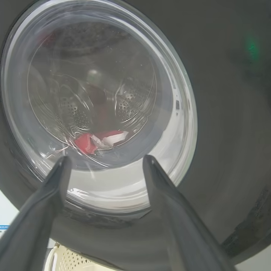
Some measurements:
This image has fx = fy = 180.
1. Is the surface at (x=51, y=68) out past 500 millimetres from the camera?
no
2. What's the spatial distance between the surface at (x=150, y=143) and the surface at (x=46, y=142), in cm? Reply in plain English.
The segment joining the surface at (x=150, y=143) and the surface at (x=46, y=142) has a length of 24.0 centimetres.
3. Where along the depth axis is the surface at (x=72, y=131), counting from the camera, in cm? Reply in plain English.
From where the picture was taken, the surface at (x=72, y=131) is about 43.6 centimetres away.
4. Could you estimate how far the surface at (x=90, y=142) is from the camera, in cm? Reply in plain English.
Along the camera's viewing axis, the surface at (x=90, y=142) is 45.5 centimetres out.
